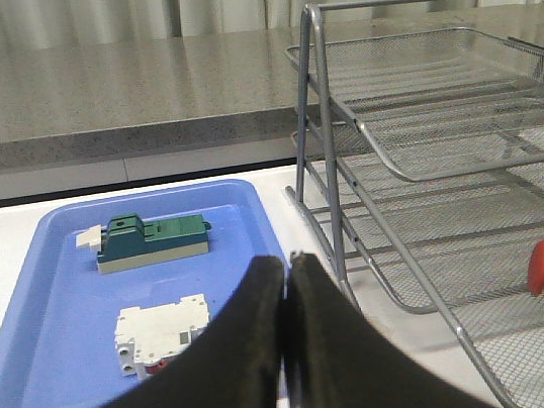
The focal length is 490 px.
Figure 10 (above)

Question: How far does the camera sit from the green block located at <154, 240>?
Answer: It's roughly 0.548m from the lens.

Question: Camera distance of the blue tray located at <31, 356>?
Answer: 0.446m or so.

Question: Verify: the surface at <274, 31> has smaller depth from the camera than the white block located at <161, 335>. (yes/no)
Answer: No

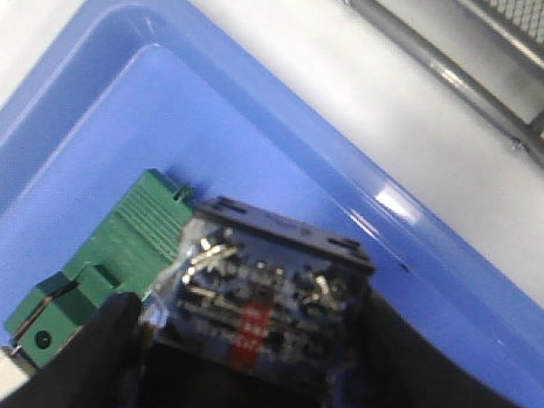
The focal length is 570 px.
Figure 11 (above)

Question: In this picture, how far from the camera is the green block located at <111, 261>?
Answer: I'd say 0.273m.

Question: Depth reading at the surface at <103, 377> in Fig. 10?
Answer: Roughly 0.428m from the viewpoint.

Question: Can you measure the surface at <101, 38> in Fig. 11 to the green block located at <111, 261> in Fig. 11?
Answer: Straight line: 0.113m.

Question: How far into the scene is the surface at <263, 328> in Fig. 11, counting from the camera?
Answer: Around 0.104m.

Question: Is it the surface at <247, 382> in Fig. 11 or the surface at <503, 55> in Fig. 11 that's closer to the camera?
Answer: The nearer one is the surface at <247, 382> in Fig. 11.

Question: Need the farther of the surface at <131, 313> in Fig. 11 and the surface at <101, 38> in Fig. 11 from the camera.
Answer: It's the surface at <101, 38> in Fig. 11.

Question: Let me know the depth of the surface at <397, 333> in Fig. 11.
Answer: Estimated at 0.099m.

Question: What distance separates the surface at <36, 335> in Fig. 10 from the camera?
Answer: Depth: 0.469m.

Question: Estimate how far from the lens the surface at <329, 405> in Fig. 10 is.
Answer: Close to 0.065m.

